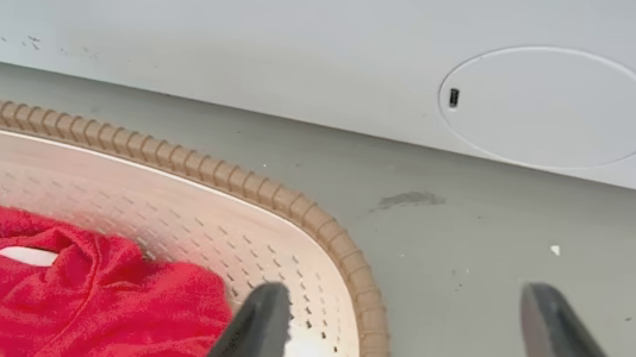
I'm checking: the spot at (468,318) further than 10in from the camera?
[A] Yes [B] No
[A]
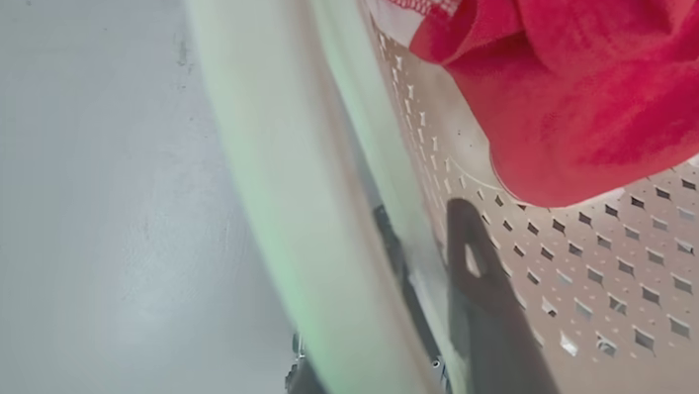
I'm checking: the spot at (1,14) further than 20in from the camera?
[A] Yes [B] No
[B]
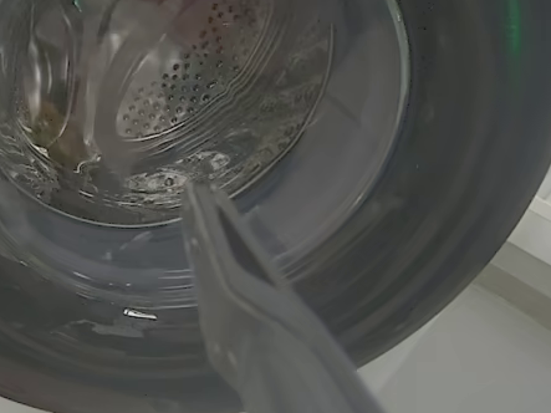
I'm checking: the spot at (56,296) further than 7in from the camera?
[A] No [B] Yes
[B]
